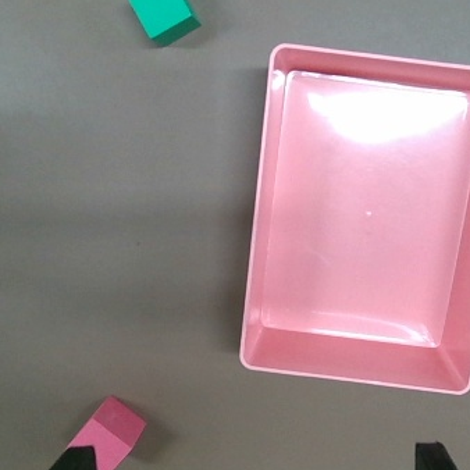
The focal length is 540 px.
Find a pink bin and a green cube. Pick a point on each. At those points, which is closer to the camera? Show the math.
Pink bin: at (390, 155), depth ≈ 60.0 cm
Green cube: at (160, 6), depth ≈ 53.3 cm
Compare the depths: 53.3 < 60.0
Closer to the camera: green cube
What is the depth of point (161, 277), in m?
0.647
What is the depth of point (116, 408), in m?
0.675
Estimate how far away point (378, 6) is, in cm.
56.6
